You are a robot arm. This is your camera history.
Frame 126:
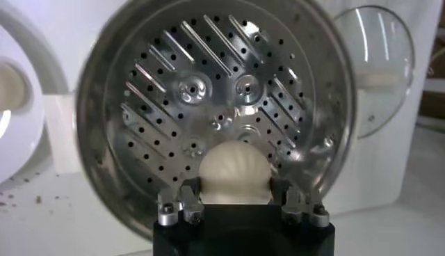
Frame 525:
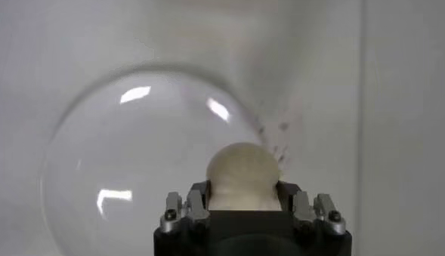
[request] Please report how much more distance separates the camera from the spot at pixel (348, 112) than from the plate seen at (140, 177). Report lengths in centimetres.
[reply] 7.0cm.
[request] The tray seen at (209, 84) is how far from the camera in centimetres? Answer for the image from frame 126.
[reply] 28.5cm.
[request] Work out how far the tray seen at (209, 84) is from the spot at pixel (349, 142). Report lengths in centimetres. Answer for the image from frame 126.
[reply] 18.5cm.
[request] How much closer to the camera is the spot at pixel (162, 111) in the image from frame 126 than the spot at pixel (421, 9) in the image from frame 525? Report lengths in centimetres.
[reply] 14.5cm.
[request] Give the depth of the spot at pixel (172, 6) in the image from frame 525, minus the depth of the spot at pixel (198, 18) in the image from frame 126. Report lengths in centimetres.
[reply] 13.6cm.
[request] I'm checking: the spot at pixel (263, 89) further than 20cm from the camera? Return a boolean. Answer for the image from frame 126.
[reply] True
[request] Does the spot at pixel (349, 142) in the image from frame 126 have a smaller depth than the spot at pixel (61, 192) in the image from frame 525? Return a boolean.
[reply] True
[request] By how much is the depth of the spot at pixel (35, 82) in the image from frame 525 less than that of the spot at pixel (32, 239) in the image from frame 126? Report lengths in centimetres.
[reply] 6.6cm.
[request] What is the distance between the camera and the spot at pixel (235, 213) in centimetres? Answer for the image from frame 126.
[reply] 15.7cm.
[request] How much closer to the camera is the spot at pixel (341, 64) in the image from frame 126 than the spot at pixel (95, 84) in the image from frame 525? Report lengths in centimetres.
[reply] 12.1cm.
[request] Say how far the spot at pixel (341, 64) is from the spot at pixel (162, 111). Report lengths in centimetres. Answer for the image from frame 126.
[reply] 21.3cm.
